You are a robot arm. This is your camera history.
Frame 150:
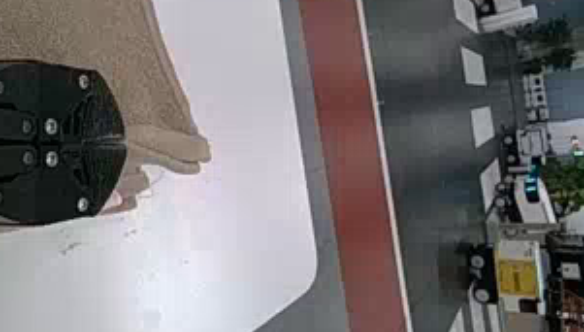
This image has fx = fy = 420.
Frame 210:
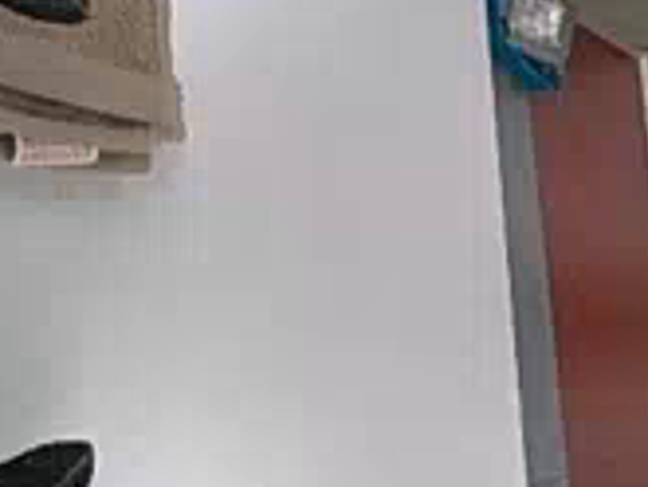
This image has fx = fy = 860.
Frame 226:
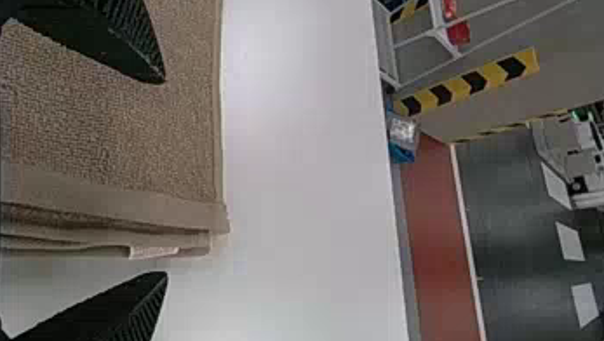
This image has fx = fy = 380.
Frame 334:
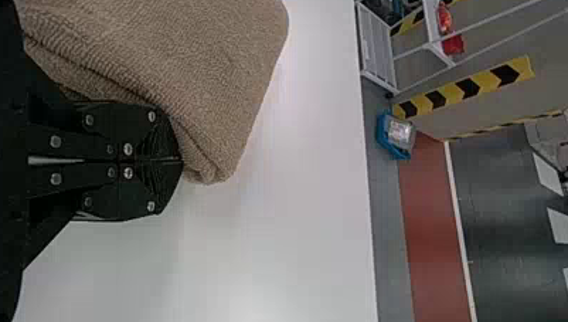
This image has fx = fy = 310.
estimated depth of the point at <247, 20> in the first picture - 0.48 meters
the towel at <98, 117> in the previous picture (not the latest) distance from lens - 0.21 meters
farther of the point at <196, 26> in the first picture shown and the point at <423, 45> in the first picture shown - the point at <423, 45> in the first picture shown
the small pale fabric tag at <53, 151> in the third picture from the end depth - 0.27 meters
